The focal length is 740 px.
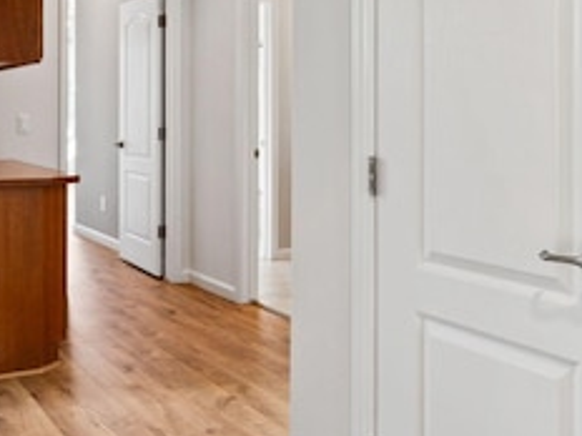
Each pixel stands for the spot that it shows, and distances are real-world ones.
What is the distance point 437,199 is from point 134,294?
3.36 meters

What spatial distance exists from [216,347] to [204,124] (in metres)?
1.64

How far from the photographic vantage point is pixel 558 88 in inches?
60.7

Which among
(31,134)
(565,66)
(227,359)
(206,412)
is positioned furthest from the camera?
(31,134)

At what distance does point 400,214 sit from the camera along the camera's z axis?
1875 mm

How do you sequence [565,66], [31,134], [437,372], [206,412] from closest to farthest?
[565,66]
[437,372]
[206,412]
[31,134]

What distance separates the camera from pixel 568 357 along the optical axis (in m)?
1.59

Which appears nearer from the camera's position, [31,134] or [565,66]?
[565,66]

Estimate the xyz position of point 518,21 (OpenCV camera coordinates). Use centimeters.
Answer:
(43, -40, 159)

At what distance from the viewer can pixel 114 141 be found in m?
6.06

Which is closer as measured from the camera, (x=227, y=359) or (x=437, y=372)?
(x=437, y=372)

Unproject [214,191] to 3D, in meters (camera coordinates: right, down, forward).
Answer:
(-0.51, -0.18, 4.91)

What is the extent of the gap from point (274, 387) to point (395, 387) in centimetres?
155

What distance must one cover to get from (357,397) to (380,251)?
37 cm

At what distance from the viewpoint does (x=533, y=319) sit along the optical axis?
1643 millimetres

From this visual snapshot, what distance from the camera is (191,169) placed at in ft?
16.6

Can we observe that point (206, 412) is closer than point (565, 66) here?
No

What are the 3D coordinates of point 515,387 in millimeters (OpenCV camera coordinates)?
(417, 323, 1691)

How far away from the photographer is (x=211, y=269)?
4990 millimetres

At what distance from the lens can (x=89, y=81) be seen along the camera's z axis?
645 centimetres

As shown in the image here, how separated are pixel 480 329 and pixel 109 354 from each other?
2.35 meters

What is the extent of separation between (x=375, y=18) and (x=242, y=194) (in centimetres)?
287

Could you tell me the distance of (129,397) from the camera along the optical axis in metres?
3.15
